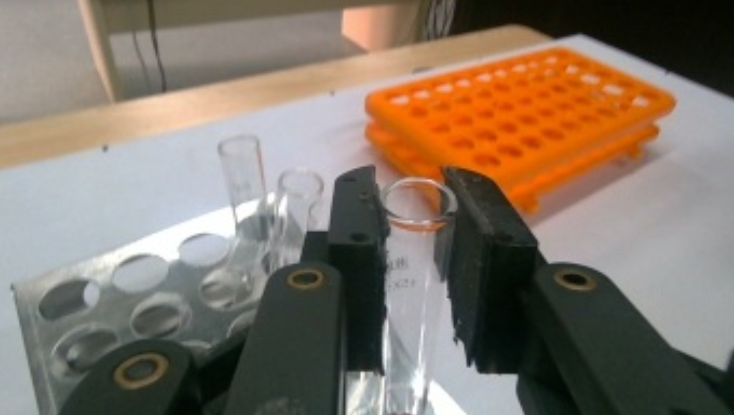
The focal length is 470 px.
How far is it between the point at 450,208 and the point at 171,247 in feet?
0.408

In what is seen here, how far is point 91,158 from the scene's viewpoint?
1.094ft

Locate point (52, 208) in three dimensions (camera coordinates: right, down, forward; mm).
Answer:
(-198, 1, 291)

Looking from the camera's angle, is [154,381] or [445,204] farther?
[445,204]

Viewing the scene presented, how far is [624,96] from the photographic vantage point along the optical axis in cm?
38.6

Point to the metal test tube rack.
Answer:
[111,303]

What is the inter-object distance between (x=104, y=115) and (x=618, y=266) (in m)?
0.430

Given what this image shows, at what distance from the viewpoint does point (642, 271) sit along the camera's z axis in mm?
298

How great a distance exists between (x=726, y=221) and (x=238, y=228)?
35.5cm

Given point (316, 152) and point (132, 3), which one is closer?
point (316, 152)

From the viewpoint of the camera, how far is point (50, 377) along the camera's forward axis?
13.7 centimetres

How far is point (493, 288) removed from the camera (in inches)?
3.21

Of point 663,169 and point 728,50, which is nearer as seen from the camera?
point 663,169

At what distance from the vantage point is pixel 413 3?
6.022 feet

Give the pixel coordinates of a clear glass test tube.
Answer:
[413, 275]

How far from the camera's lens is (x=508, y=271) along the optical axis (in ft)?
0.263

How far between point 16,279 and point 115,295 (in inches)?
5.31

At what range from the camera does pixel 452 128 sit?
0.315 meters

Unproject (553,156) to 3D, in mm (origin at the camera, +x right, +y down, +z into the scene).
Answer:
(122, -33, 308)
